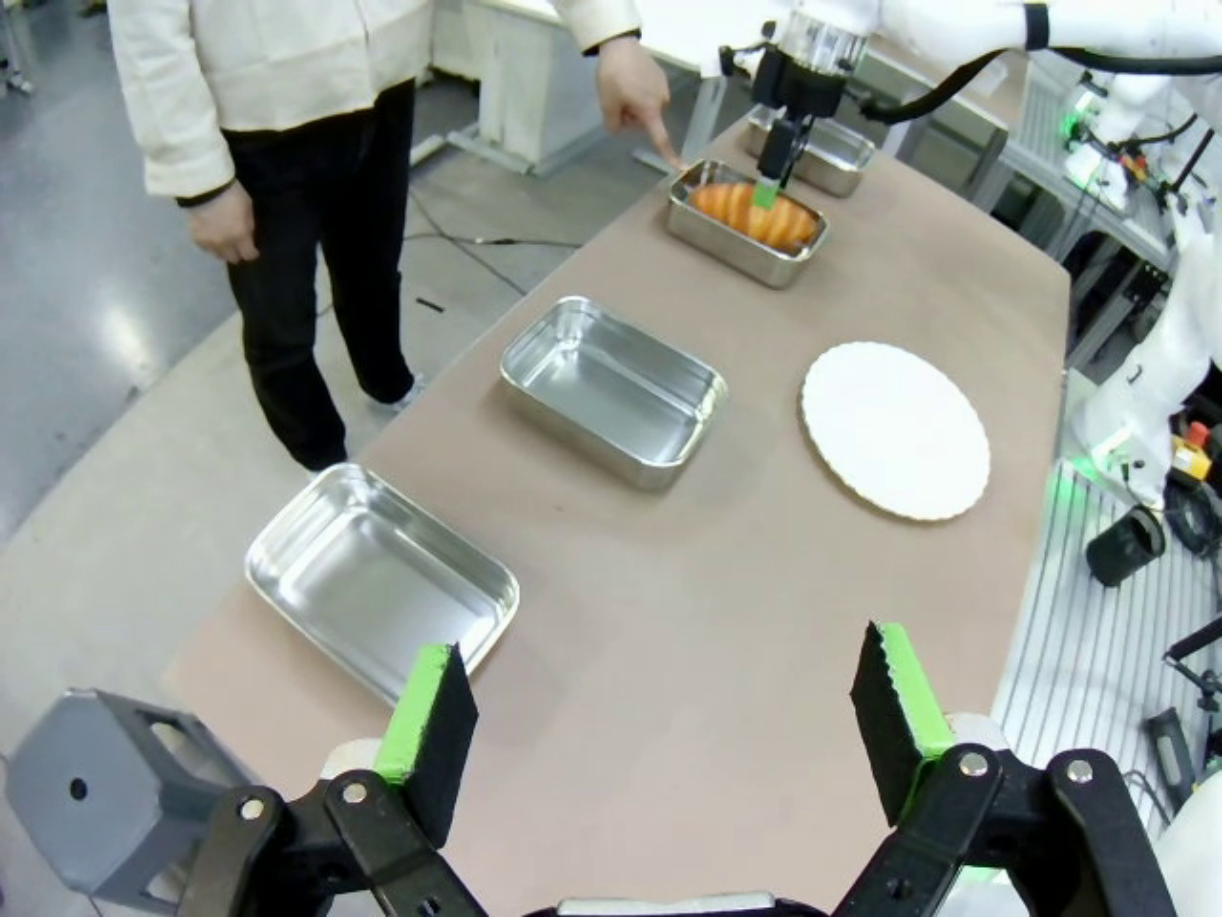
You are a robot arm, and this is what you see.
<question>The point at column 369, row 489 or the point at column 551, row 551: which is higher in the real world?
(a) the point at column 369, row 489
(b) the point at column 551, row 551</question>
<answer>(a)</answer>
